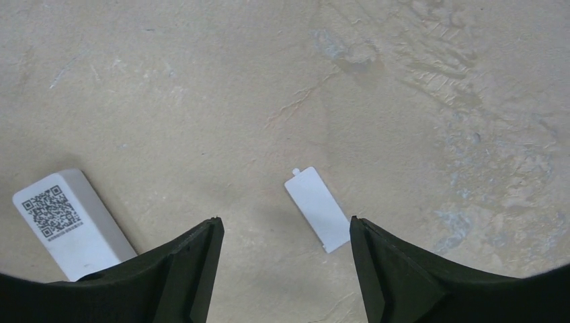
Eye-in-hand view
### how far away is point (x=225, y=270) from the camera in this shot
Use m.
0.212 m

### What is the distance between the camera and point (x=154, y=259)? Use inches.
3.3 in

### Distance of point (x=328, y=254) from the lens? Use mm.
214 mm

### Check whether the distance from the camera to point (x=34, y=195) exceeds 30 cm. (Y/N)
N

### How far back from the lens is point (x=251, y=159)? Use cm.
19.9 cm

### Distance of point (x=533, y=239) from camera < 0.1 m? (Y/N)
N

